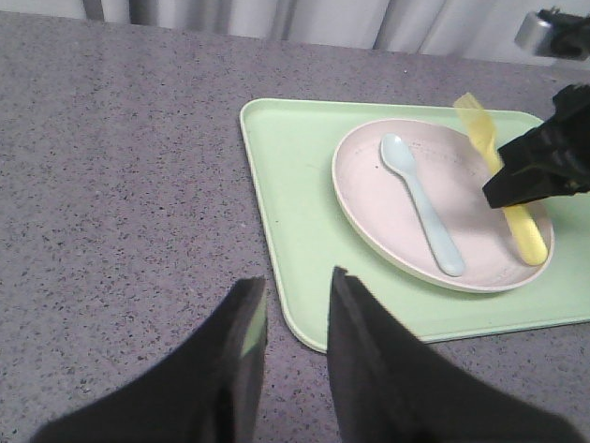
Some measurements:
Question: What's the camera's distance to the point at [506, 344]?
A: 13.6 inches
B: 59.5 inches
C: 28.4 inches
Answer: A: 13.6 inches

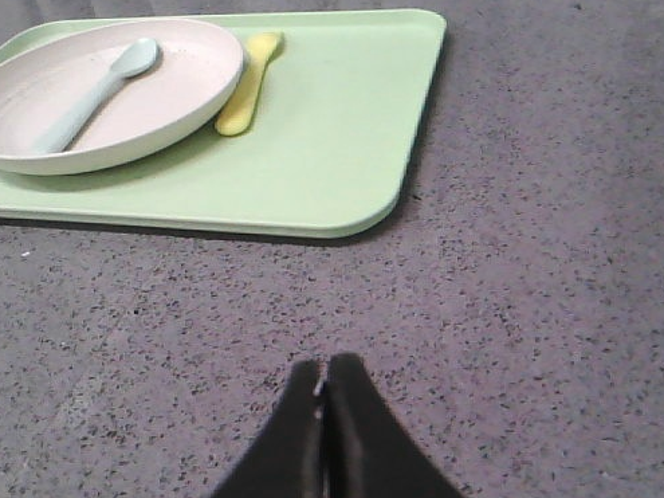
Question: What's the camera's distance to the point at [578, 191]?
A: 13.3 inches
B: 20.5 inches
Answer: A: 13.3 inches

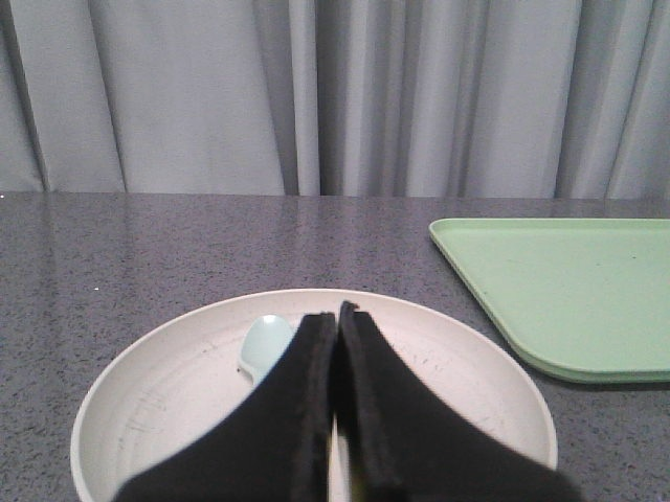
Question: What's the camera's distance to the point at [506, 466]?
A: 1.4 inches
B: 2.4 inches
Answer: B: 2.4 inches

